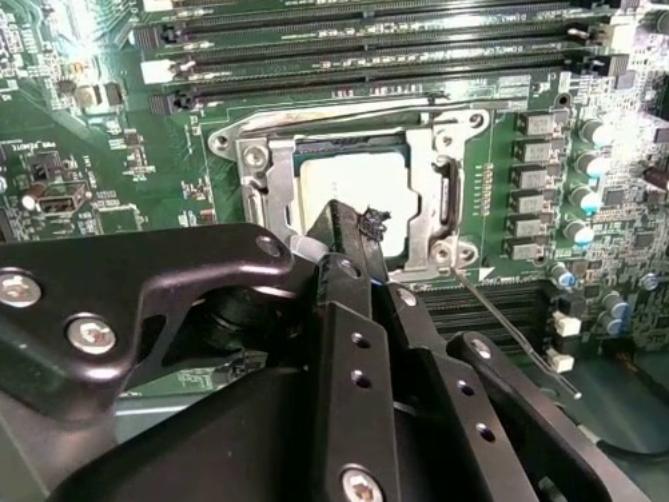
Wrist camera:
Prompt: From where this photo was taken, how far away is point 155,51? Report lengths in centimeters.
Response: 16.8 cm

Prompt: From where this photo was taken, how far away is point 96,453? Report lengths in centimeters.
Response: 6.4 cm

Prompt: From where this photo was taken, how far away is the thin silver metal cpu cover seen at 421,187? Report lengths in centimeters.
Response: 19.9 cm

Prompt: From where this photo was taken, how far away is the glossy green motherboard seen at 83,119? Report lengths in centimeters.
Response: 18.6 cm

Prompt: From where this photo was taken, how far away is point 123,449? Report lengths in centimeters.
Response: 6.2 cm

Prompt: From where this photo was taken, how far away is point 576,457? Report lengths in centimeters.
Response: 9.5 cm

